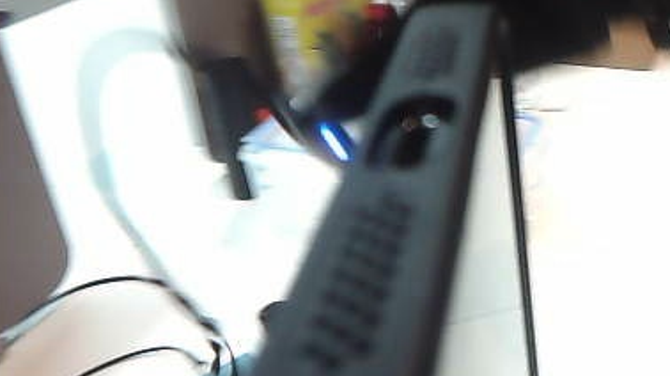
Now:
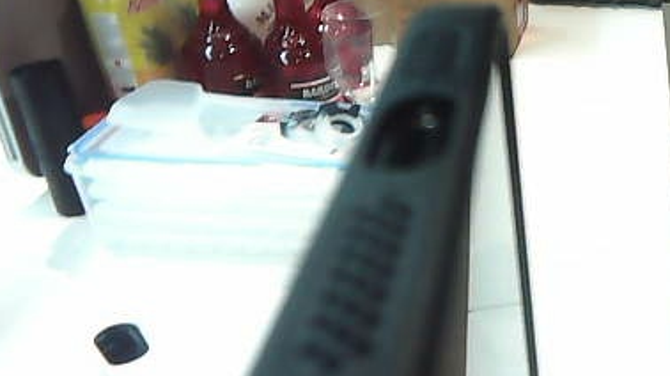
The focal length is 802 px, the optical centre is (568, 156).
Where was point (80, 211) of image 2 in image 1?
[249, 196]
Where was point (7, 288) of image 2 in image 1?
[187, 260]
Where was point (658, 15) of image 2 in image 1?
out of view
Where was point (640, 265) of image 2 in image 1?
out of view
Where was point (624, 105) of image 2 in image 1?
out of view
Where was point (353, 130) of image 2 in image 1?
hidden
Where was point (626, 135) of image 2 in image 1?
out of view
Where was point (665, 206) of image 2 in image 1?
out of view
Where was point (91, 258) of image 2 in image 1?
[259, 238]
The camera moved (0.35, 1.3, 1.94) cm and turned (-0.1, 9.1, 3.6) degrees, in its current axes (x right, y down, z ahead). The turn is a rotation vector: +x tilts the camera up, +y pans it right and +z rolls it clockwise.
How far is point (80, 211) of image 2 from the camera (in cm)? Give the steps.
Same point in image 1: (249, 196)
Lens distortion: small
With the camera's turn undone = (249, 196) rotated by (0.1, -9.1, -3.6) degrees = (94, 224)
Disparity in x = 94 − 80 = 14 px
Pixels from centre = 94 − 568 = -474 px
Depth = (focal length × move right − pixels from centre × move ahead) / disparity = (802 × 0.35 − (-474) × 1.94) / 14 = (280.7 − (-919.56)) / 14 = 1200.26 / 14 = 85.7 cm
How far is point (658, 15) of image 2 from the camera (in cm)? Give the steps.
Same point in image 1: out of view, so can't triangulate
Estimated depth ≈ 148.9 cm
